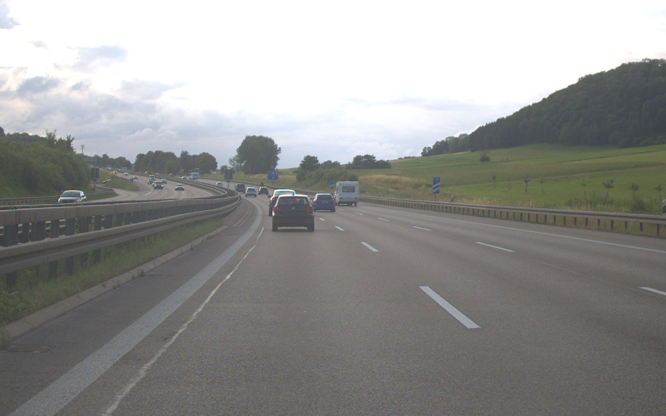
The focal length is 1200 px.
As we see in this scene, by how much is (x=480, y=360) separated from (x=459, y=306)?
16.4 ft

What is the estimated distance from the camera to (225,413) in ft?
27.1

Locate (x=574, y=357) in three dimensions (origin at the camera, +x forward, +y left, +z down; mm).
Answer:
(11193, -2246, 1385)

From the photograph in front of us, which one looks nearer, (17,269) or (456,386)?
(456,386)

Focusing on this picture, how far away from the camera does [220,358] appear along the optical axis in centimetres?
1097

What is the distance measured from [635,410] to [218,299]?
9.15 m

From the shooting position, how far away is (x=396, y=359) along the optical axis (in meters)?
10.9

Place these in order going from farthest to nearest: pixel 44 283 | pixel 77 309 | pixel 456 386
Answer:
pixel 44 283 > pixel 77 309 > pixel 456 386

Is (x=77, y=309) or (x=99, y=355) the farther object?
(x=77, y=309)

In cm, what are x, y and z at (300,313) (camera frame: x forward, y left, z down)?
(1500, 40, 132)

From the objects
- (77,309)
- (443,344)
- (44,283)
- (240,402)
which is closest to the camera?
(240,402)

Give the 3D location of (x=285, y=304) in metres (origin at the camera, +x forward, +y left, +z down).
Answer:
(16.27, 0.64, 1.30)

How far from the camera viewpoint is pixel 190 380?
9.56 meters

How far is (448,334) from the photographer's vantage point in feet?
41.8

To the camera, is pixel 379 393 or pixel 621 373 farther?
pixel 621 373

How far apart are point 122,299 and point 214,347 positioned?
5.36 meters

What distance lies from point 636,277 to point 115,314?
34.3 ft

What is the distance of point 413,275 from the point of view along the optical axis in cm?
2204

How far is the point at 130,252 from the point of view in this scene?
77.0 ft

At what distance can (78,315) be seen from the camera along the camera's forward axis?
1440 centimetres

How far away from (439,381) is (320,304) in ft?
22.1

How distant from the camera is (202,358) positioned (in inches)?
434

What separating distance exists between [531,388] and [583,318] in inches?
219
